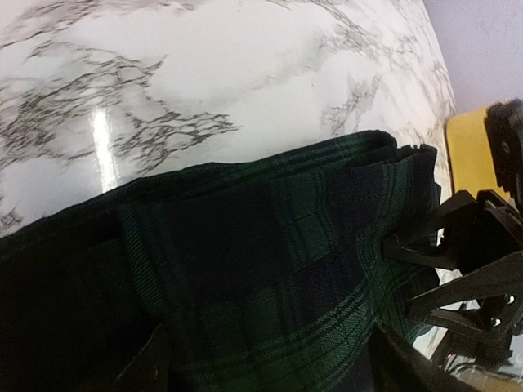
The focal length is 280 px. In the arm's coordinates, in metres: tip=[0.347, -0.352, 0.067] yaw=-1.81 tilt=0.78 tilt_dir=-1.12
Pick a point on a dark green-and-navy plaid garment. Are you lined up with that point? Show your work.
Dark green-and-navy plaid garment: pixel (84, 265)
Spot straight below the gripper: (205, 305)
Error right in the picture: about -0.060 m
Error up in the picture: about 0.031 m
Picture right, in the arm's axes = (cos(yaw), sin(yaw)) = (cos(-1.81), sin(-1.81)) = (-0.237, -0.972)
Picture up, in the arm's axes = (-sin(yaw), cos(yaw)) = (0.972, -0.237)
Move = error right * picture right + error up * picture up = -0.060 * (-0.237, -0.972) + 0.031 * (0.972, -0.237) = (0.044, 0.051) m
Goal = tip + move = (0.347, -0.352) + (0.044, 0.051) = (0.391, -0.301) m
Distance to move = sqrt(0.044^2 + 0.051^2) = 0.067 m
Lined up (within 0.02 m)? 0.067 >= 0.02, so no
